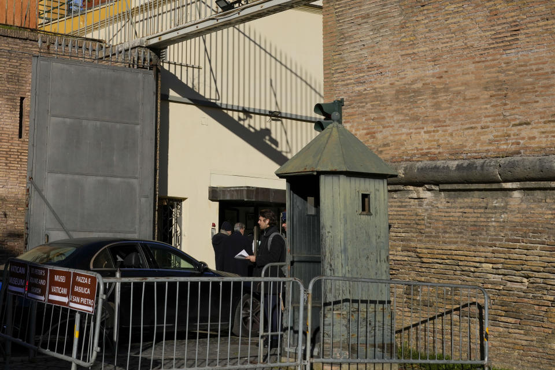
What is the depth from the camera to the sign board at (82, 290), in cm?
612.1
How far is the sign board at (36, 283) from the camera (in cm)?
673.0
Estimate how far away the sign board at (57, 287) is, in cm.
643.8
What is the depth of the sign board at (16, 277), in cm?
703.5
